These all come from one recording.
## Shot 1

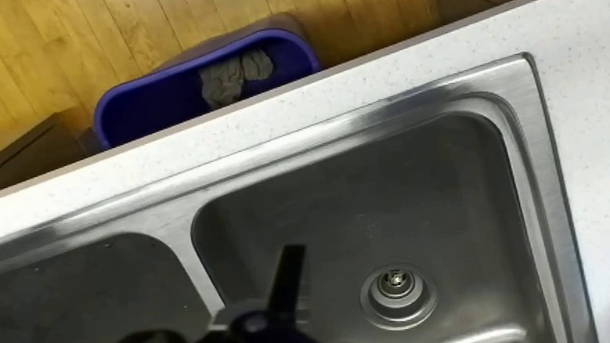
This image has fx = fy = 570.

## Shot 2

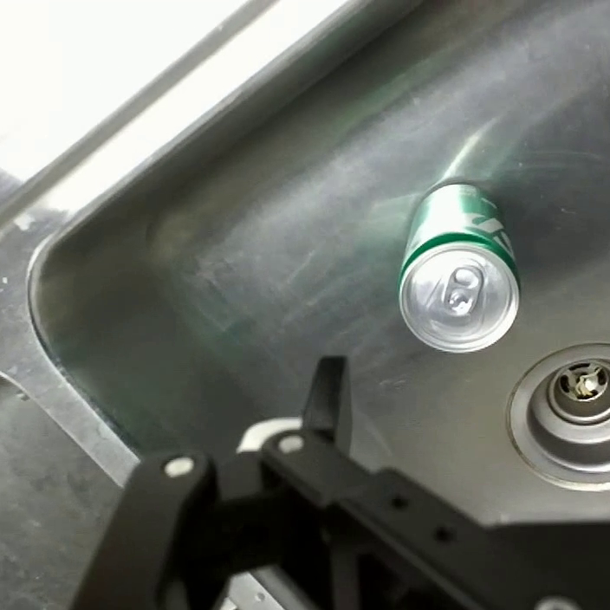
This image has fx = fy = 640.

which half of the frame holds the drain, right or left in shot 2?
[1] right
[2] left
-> [1] right
